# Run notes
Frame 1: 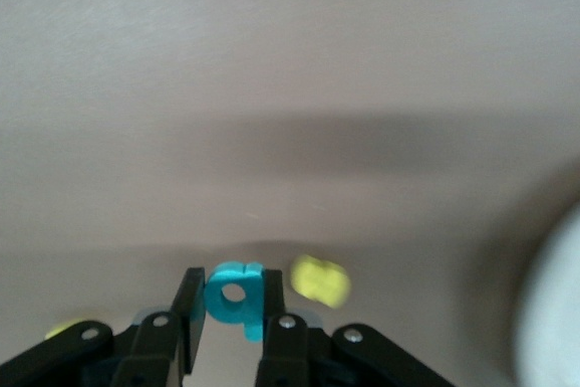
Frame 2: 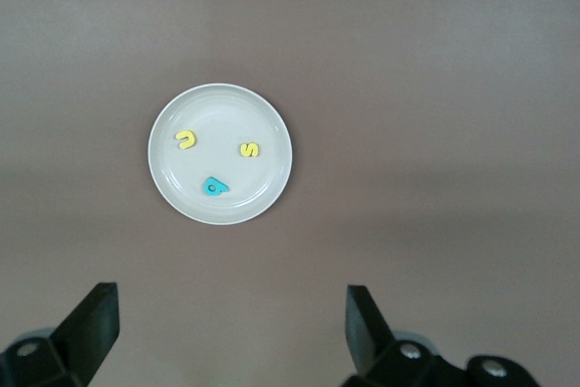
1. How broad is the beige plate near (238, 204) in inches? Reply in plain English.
The real-world width of the beige plate near (238, 204) is close to 7.9 in.
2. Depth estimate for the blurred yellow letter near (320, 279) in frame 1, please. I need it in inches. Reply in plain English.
The blurred yellow letter near (320, 279) in frame 1 lies at roughly 7.9 in from the camera.
